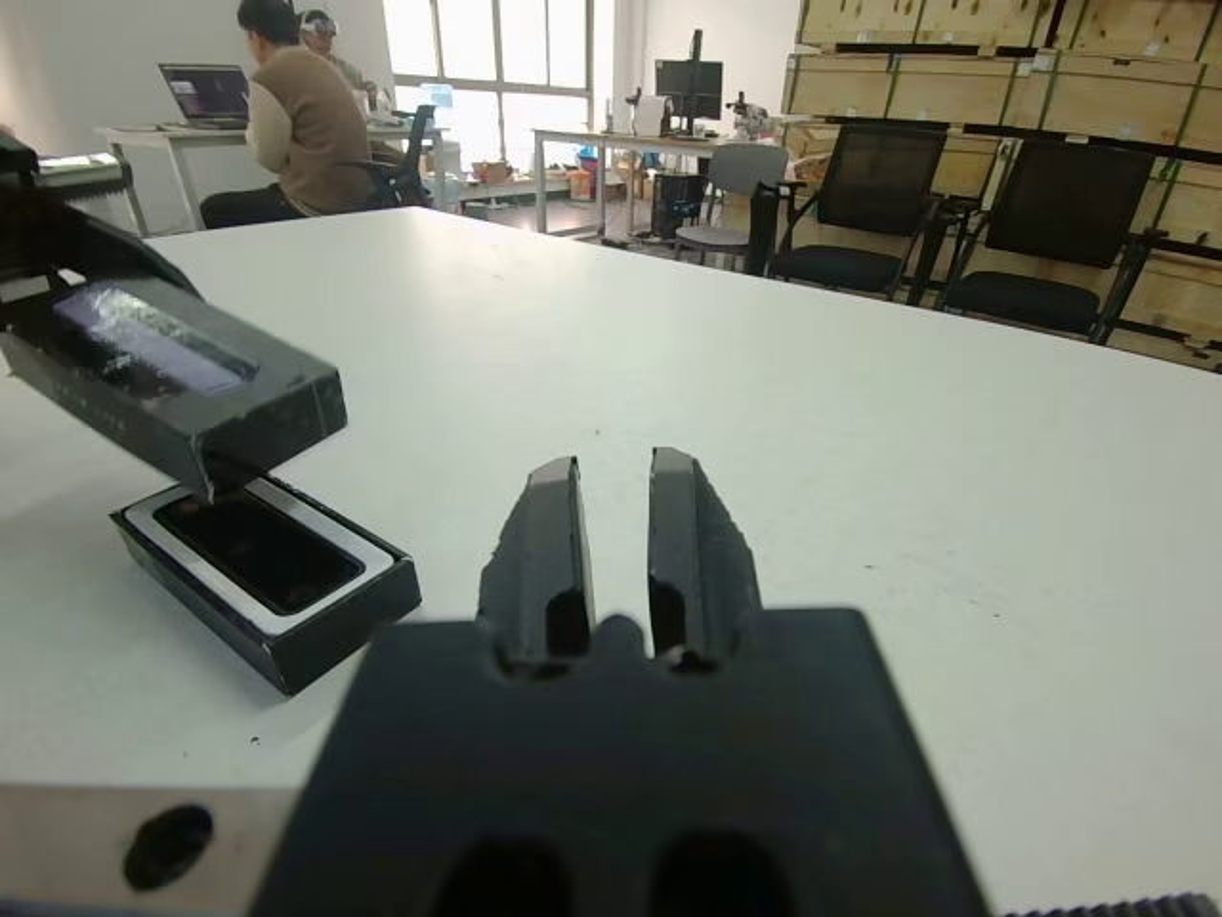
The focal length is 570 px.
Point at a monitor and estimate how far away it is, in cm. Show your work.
Location: (205, 90)
Opposite edges: (204, 65), (204, 117)
Size in pixels = 117 − 65 = 52 px
True size ≈ 20.8 cm
Depth = focal length × true size ÷ size in pixels = 570 × 20.8 ÷ 52 = 228.0 cm
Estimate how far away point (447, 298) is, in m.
0.499
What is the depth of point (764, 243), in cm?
219.6
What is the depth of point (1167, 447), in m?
0.327
